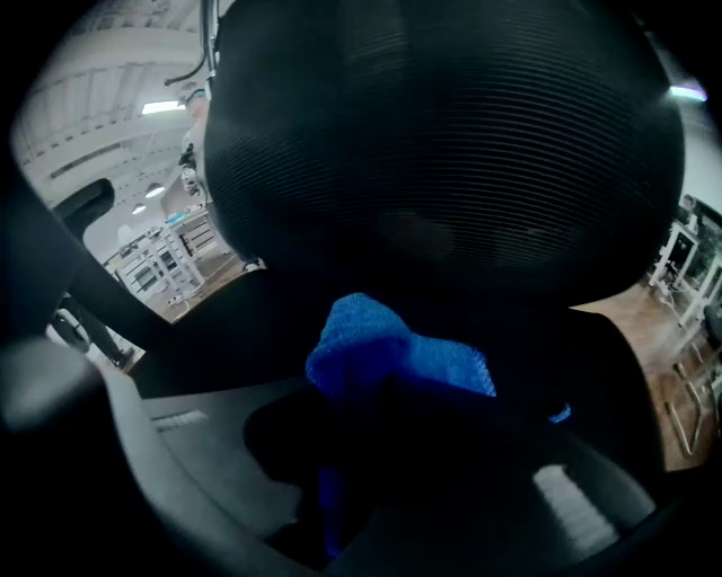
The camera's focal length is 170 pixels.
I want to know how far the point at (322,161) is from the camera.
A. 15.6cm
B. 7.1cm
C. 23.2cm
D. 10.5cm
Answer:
D
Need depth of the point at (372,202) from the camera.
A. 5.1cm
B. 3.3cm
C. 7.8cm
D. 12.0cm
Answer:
D
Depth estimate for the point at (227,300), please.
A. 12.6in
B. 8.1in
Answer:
B
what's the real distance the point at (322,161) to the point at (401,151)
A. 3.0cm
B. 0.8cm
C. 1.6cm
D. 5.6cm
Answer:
D
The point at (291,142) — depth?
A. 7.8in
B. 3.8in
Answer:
B
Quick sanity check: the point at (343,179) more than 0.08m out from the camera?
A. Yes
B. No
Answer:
A
